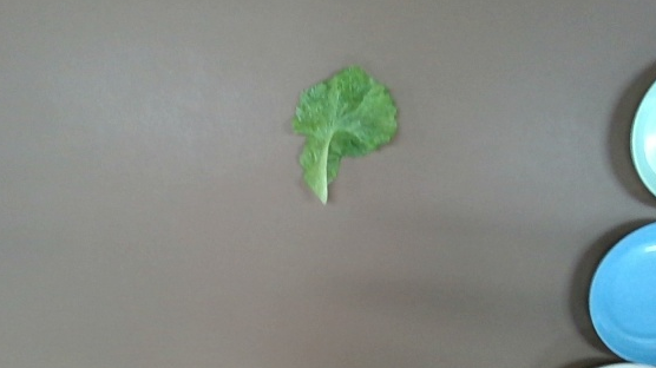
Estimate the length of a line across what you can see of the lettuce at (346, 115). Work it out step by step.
True span ≈ 14.1 cm
Edge pixels: (300, 161), (380, 84)
Span in the image = √((380 − 300)² + (161 − 84)²) = 111 px
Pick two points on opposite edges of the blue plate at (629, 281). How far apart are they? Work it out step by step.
True span ≈ 17.4 cm
Edge pixels: (628, 235), (628, 360)
Span in the image = 360 − 235 = 125 px
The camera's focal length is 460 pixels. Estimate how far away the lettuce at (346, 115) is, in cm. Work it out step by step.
Distance = focal length × true span ÷ span in the image = 460 × 14.1 ÷ 111 = 58.4 cm
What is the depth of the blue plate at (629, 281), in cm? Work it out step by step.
Distance = focal length × true span ÷ span in the image = 460 × 17.4 ÷ 125 = 64.0 cm
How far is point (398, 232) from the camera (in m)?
0.621
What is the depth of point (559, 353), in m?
0.639
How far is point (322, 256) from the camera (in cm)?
63.3
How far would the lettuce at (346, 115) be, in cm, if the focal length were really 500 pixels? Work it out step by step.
Distance = focal length × true span ÷ span in the image = 500 × 14.1 ÷ 111 = 63.5 cm
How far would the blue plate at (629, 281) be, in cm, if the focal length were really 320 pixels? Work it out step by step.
Distance = focal length × true span ÷ span in the image = 320 × 17.4 ÷ 125 = 44.5 cm
